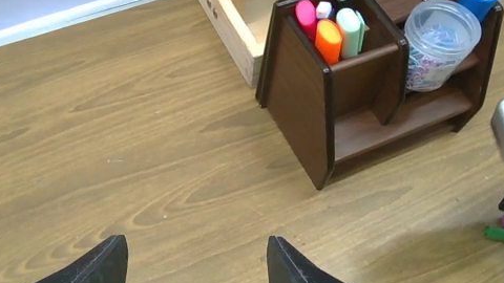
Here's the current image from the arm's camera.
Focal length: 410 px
What is the longest dimension of the orange highlighter located at (329, 36), in cm? 3.4cm.
Which object, the organizer located at (365, 96) or the orange highlighter located at (329, 36), has more distance to the camera? The organizer.
Would the orange highlighter located at (329, 36) make it through a 5cm-wide passage? Answer yes or no. Yes.
Compute the norm of the vector from the organizer located at (365, 96) to the orange highlighter located at (329, 36). I need it in cm. 10.0cm.
